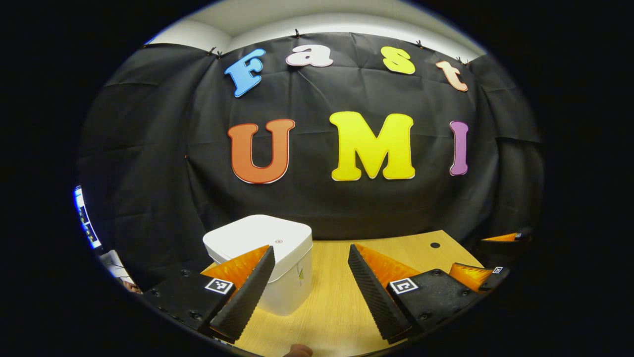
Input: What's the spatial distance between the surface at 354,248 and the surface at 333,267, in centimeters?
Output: roughly 46.0cm
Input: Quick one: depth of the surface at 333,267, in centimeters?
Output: The camera is 49.9cm from the surface at 333,267.
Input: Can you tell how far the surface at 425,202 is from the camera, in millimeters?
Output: Its depth is about 570mm.
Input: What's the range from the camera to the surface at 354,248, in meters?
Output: Roughly 0.133m.
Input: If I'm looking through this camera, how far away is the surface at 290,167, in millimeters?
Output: I'd estimate 602mm.
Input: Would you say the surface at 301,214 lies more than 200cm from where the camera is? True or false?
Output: false
